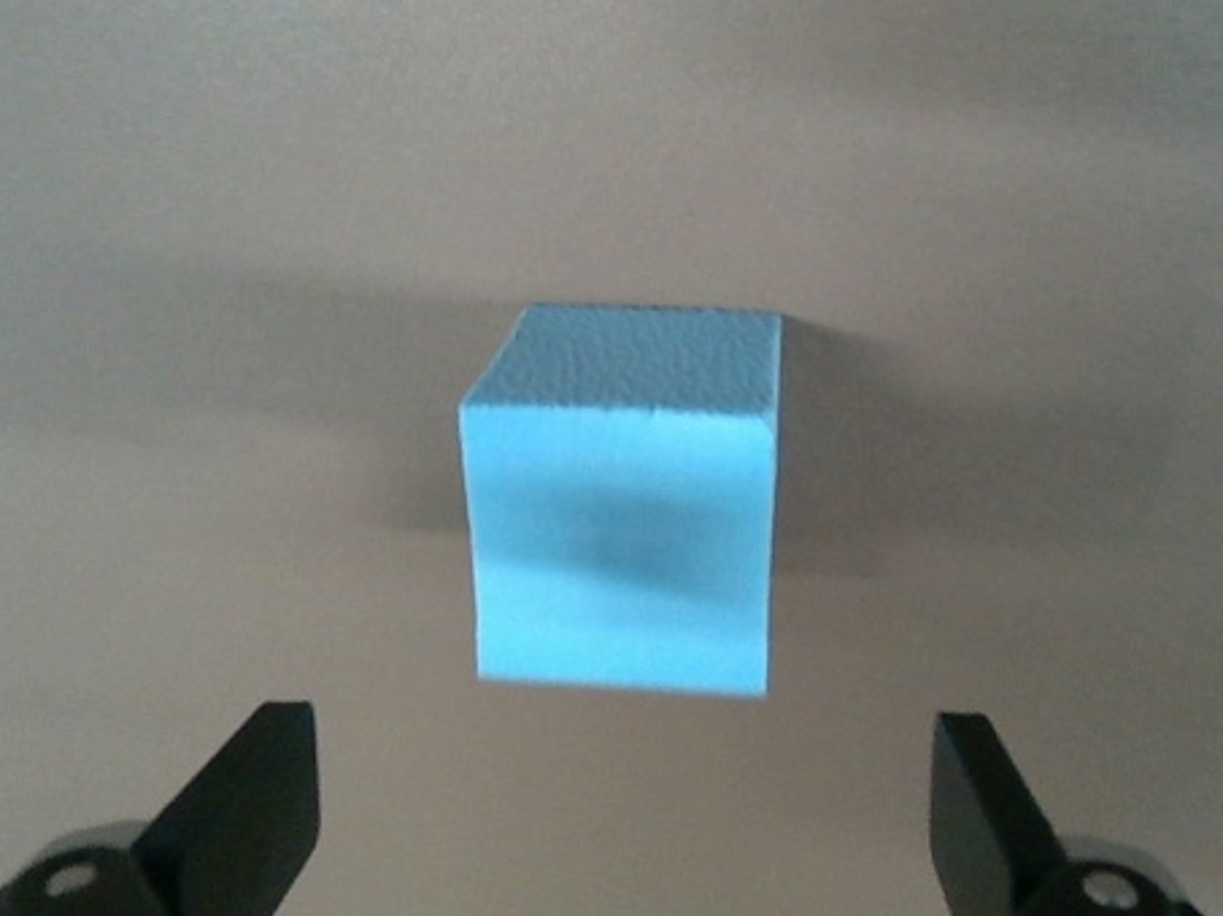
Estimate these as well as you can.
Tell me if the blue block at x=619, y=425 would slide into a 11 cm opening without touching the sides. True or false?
True.

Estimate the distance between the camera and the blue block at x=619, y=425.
About 18.1 cm.

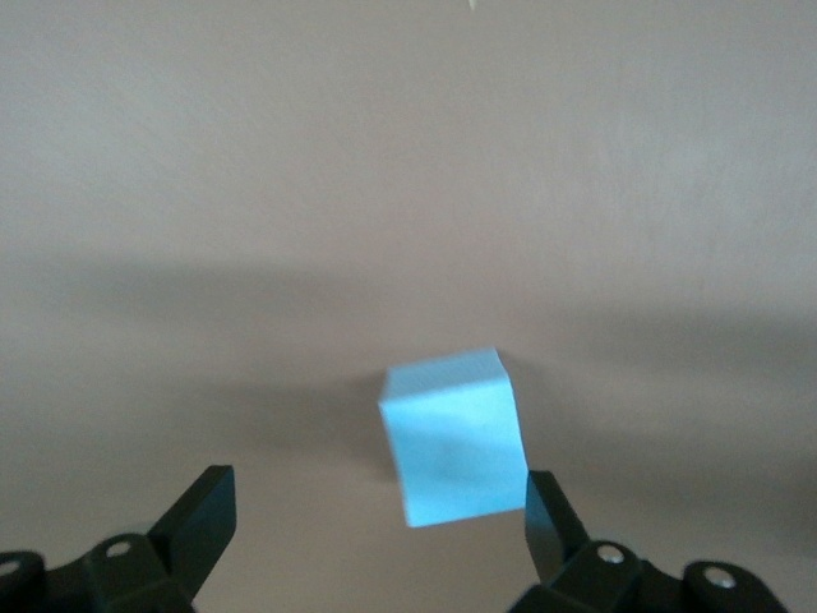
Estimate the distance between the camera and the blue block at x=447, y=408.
About 19.6 cm.

